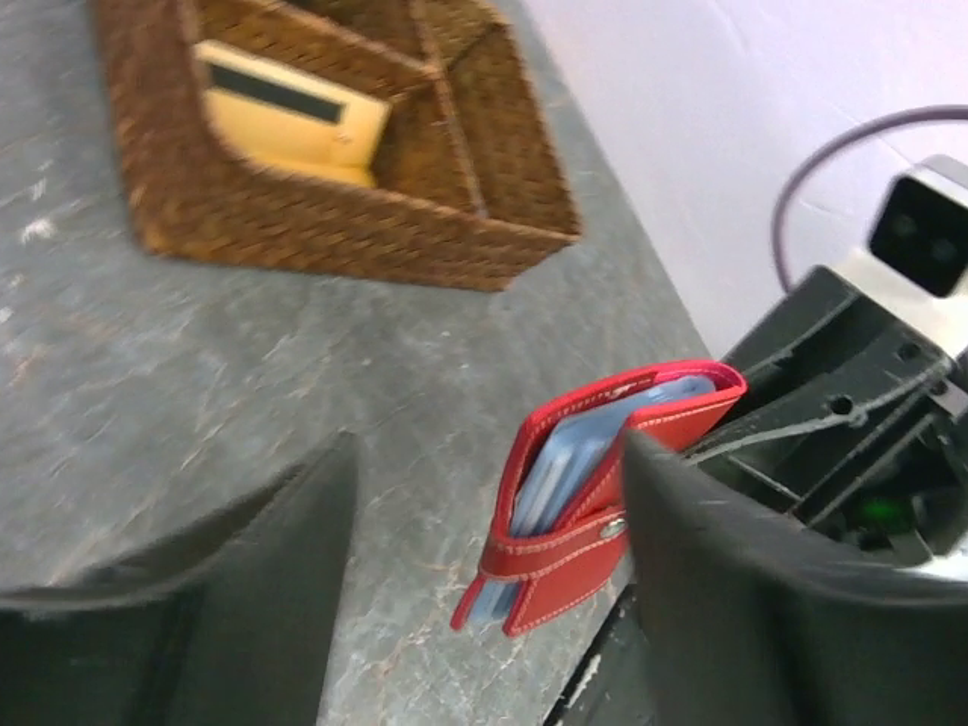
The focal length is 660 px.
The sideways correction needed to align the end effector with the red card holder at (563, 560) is 0.02 metres to the right.
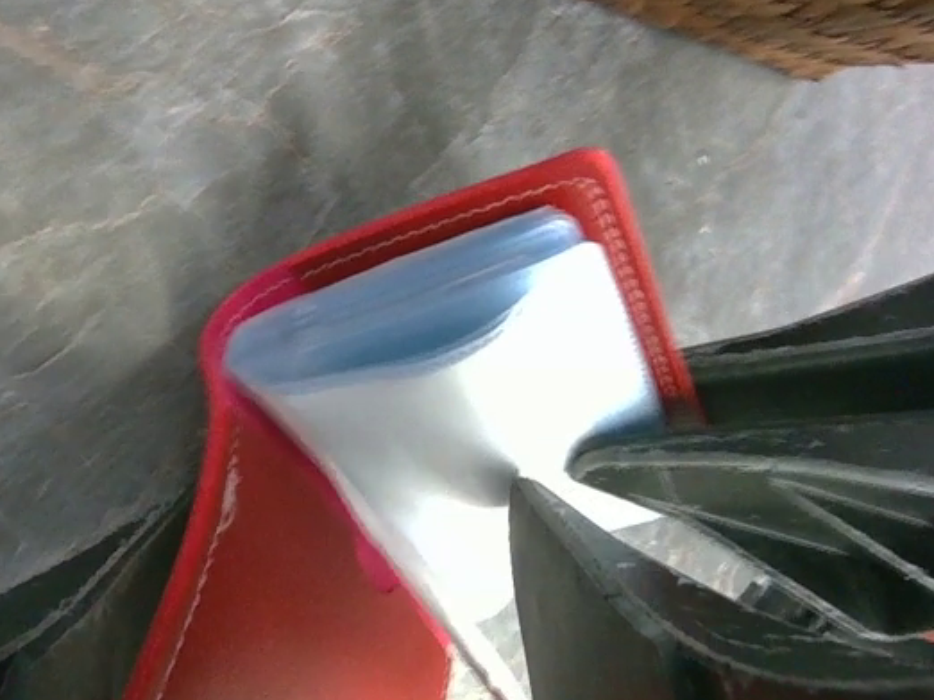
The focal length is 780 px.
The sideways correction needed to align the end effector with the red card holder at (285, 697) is 0.01 metres to the left.
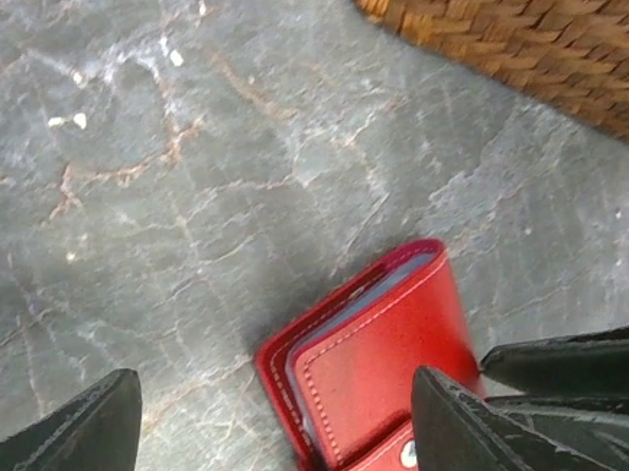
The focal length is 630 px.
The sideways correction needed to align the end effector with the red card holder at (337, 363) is 0.02 metres to the right.
